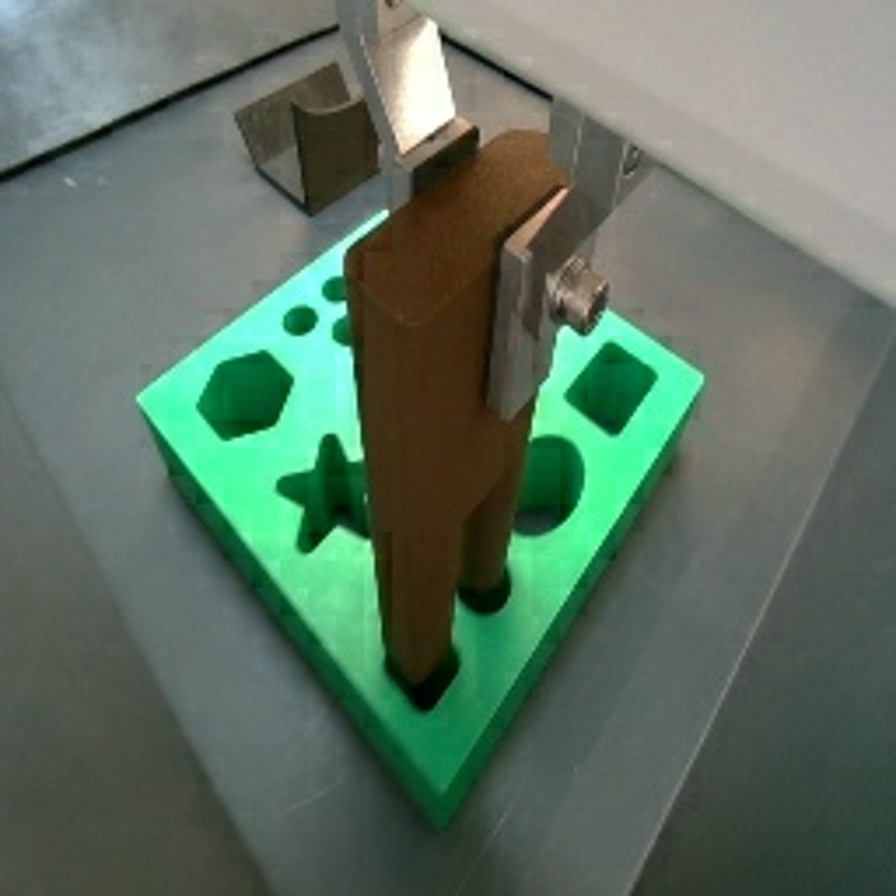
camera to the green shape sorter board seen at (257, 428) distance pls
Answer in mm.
Roughly 348 mm.

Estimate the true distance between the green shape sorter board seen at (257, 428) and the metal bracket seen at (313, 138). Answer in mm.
209 mm

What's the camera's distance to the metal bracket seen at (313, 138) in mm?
Approximately 448 mm.

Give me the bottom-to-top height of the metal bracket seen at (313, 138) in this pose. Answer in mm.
It's 67 mm tall.

